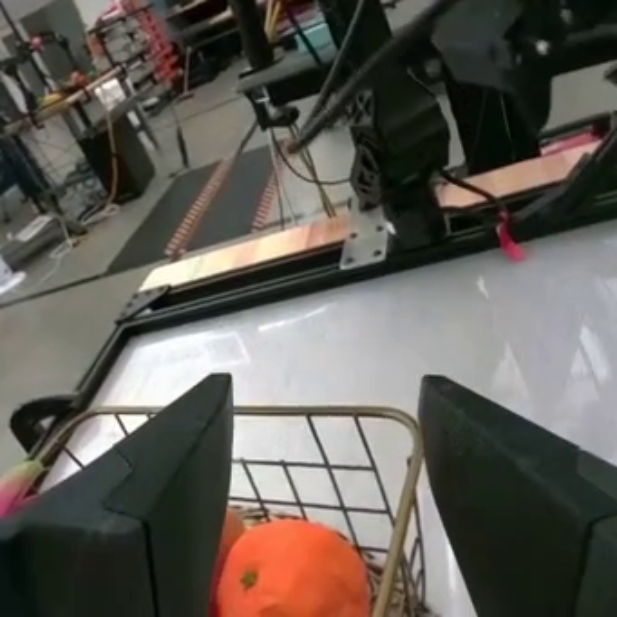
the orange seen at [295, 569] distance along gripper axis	0.11 metres
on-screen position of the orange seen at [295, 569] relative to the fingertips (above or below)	below
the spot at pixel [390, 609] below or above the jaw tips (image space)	below
